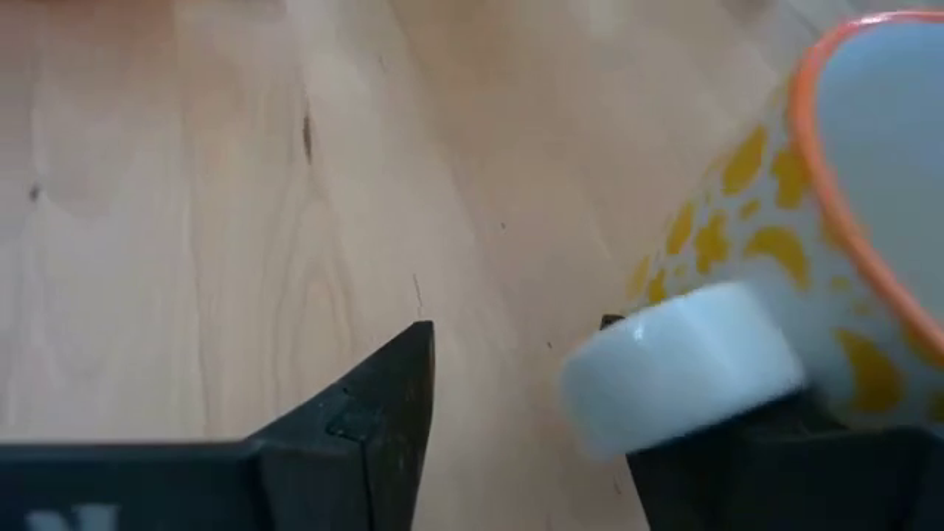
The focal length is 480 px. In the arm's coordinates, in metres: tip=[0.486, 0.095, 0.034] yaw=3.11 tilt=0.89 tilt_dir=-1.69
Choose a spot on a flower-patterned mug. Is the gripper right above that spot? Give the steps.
Flower-patterned mug: pixel (788, 282)
Spot straight below the gripper: (488, 398)
Error right in the picture ≈ 0.028 m
Error up in the picture ≈ -0.008 m (measured in the arm's xy plane; from this camera angle, the point appears above the landing spot)
Picture right, in the arm's axes = (cos(yaw), sin(yaw)) = (cos(3.11), sin(3.11)) = (-1.000, 0.032)
Picture up, in the arm's axes = (-sin(yaw), cos(yaw)) = (-0.032, -1.000)
Move = error right × picture right + error up × picture up = 0.028 × (-1.000, 0.032) + (-0.008) × (-0.032, -1.000) = (-0.028, 0.009) m
Target = tip + move = (0.486, 0.095) + (-0.028, 0.009) = (0.458, 0.104) m
Length of the move = √((-0.028)² + 0.009²) = 0.029 m
Lined up (within 0.02 m)? 0.029 ≥ 0.02, so no
